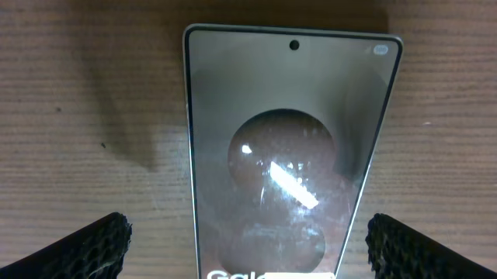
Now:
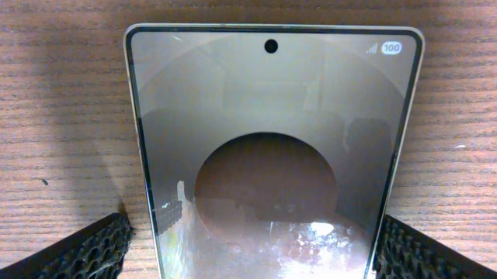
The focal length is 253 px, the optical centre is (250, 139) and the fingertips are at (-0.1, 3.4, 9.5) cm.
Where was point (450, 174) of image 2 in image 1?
[418, 145]
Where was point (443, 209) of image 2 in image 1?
[411, 171]
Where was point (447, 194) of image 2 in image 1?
[415, 160]
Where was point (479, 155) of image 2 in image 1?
[439, 130]
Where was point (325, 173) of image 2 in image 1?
[327, 141]
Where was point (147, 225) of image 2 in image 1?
[184, 181]
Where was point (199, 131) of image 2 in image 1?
[233, 108]
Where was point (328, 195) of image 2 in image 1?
[328, 158]
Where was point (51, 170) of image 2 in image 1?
[109, 136]
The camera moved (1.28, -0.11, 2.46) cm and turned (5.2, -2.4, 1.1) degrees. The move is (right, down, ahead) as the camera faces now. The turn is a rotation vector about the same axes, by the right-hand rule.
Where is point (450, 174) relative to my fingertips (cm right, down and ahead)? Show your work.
In image 1: (418, 145)
Lens distortion: small
Without the rotation = (418, 145) rotated by (-5.2, 2.4, -1.1) degrees = (435, 165)
Parallax in x = 435 − 450 = -15 px
Pixels from centre = 435 − 250 = 185 px
Depth = (focal length × move right − pixels from centre × move ahead) ÷ parallax = (253 × 1.28 − 185 × 2.46) ÷ (-15) = (323.84 − 455.1) ÷ (-15) = -131.26 ÷ (-15) = 8.8 cm
Right of the camera = (x − centre x) × depth ÷ focal length = (450 − 250) × 8.8 ÷ 253 = 7.0 cm
Down from the camera = (y − centre y) × depth ÷ focal length = (174 − 139) × 8.8 ÷ 253 = 1.2 cm
Offset = (right, down, depth) − fingertips = (7.0, 1.2, 8.8) − (-0.1, 3.4, 9.5) = (7.1, -2.2, -0.7) cm
Between the fingers? no
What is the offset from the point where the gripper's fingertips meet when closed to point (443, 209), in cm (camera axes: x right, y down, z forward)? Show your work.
In image 1: (411, 171)
Lens distortion: small, but the parallax is too slight for a reliable depth
Depth by eye ≈ 9.3 cm
Right of the camera = (x − centre x) × depth ÷ focal length = (443 − 250) × 9.3 ÷ 253 = 7.1 cm
Down from the camera = (y − centre y) × depth ÷ focal length = (209 − 139) × 9.3 ÷ 253 = 2.6 cm
Offset = (right, down, depth) − fingertips = (7.1, 2.6, 9.3) − (-0.1, 3.4, 9.5) = (7.2, -0.8, -0.2) cm
Between the fingers? no
